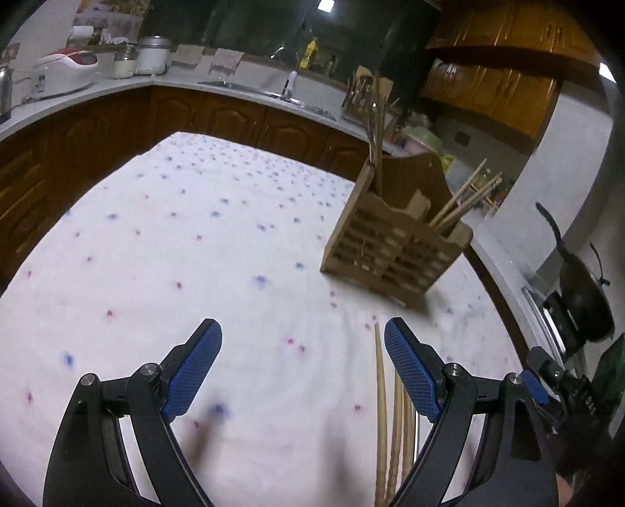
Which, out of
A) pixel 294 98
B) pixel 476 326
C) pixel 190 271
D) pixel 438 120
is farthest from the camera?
pixel 438 120

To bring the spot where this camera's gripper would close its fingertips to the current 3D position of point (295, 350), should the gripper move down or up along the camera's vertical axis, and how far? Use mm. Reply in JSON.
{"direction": "down", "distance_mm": 50}

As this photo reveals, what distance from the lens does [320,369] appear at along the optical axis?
0.200 metres

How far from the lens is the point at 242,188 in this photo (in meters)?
0.379

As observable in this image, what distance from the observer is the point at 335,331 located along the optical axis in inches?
9.40

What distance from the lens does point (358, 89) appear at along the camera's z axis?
125.7 cm

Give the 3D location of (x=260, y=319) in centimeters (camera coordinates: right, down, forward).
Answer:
(-3.8, 5.8, 21.7)

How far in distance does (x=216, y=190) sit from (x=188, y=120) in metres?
1.083

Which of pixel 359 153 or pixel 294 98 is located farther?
pixel 294 98

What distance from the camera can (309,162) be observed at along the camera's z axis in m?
1.263

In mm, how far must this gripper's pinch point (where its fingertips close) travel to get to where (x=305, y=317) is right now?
111

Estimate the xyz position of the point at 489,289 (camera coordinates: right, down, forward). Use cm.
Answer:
(48.6, 8.6, 47.7)

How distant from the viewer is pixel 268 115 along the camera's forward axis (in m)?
1.087

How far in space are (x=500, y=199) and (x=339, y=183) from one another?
3.280ft

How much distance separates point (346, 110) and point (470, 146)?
896 mm

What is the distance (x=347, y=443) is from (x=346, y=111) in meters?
1.689

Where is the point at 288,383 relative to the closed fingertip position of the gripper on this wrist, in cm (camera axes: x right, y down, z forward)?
(-1.0, 7.0, 5.0)

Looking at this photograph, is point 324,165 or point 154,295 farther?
point 324,165

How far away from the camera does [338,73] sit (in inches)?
55.96

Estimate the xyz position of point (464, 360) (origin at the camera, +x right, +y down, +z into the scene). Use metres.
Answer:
(0.234, 0.150, 0.264)

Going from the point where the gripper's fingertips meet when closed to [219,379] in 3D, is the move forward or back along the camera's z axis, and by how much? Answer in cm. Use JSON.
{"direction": "forward", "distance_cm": 3.1}

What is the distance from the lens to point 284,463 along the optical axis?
0.415 feet

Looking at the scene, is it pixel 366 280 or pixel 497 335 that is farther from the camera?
pixel 497 335

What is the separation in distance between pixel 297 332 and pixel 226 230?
0.507 ft

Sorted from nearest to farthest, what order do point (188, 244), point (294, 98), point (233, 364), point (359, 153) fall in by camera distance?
point (233, 364), point (188, 244), point (359, 153), point (294, 98)

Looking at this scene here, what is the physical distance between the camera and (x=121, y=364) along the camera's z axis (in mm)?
132

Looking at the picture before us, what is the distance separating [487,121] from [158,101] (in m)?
1.806
